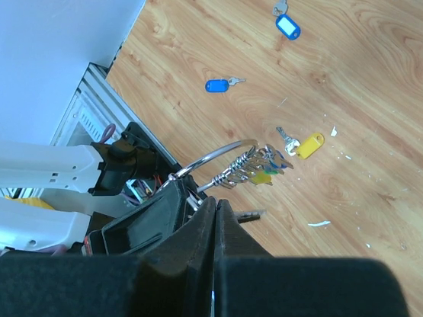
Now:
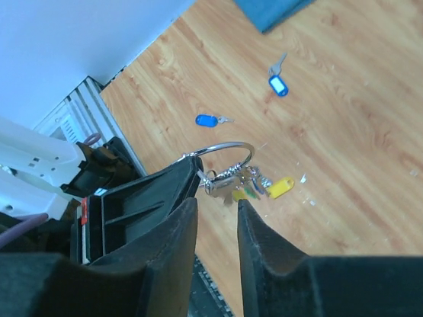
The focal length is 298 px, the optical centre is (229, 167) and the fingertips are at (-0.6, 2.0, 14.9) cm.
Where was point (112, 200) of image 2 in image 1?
[115, 231]
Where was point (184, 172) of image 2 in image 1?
[173, 200]
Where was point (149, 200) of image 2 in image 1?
[148, 232]
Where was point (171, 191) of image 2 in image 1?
[166, 222]
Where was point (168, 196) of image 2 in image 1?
[164, 228]
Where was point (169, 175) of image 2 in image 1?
[160, 203]
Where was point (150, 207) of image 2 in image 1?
[150, 240]
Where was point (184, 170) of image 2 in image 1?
[173, 197]
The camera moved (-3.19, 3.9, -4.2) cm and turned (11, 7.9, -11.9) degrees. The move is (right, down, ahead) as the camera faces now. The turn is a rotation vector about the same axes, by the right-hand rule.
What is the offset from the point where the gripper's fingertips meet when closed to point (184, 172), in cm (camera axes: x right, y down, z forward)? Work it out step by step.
Same point in image 1: (173, 200)
Lens distortion: small
With the camera's turn undone = (173, 200) rotated by (-11, -7.9, 11.9) degrees = (114, 244)
Shift in y = 244 - 172 = 72 px
Pixels from centre = 244 - 167 = 77 px
Depth = (focal length * move down - pixels from centre * move ahead) / shift = (298 * 3.9 - 77 * (-4.2)) / 72 = (1162.2 - (-323.4)) / 72 = 1485.6 / 72 = 20.6 cm
Right of the camera = (x - centre x) * depth / focal length = (184 - 229) * 20.6 / 298 = -3.1 cm
Down from the camera = (y - centre y) * depth / focal length = (172 - 167) * 20.6 / 298 = 0.3 cm
Offset = (right, down, depth) - fingertips = (-3.1, 0.3, 20.6) - (-0.6, 2.0, 14.9) = (-2.5, -1.7, 5.7) cm
Would the fingertips close on that exact spot? no
